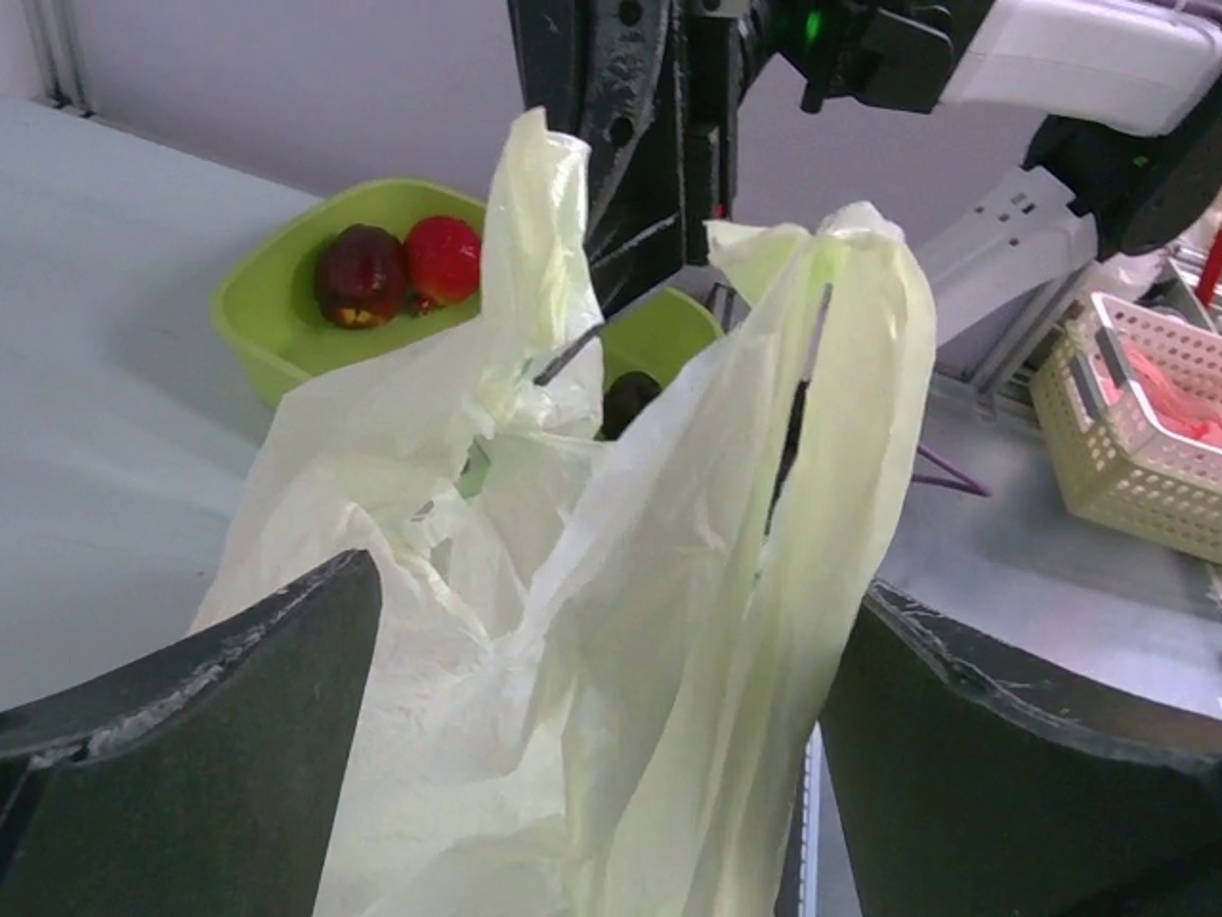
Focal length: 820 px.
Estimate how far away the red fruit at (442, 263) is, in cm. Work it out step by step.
Real size ≈ 7.7 cm
Opposite edges: (442, 214), (442, 304)
Apparent size = 304 − 214 = 90 px
Depth = focal length × real size ÷ apparent size = 820 × 7.7 ÷ 90 = 70.2 cm
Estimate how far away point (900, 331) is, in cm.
10.8
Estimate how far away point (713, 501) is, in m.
0.121
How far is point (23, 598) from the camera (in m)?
0.481
